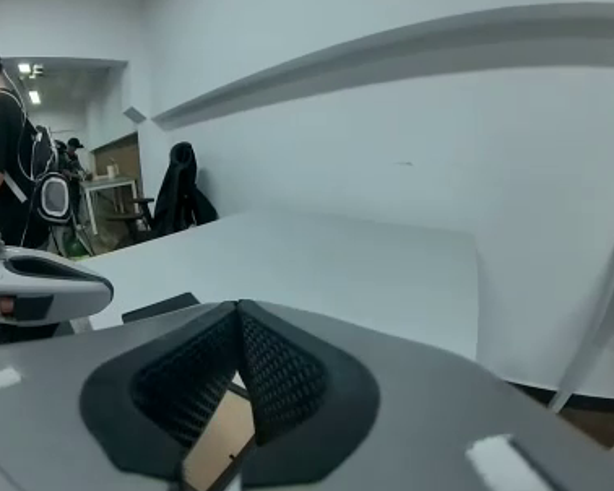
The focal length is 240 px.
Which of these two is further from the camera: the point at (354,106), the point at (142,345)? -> the point at (354,106)
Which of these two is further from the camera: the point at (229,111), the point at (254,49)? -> the point at (229,111)
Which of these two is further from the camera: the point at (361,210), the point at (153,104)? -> the point at (153,104)
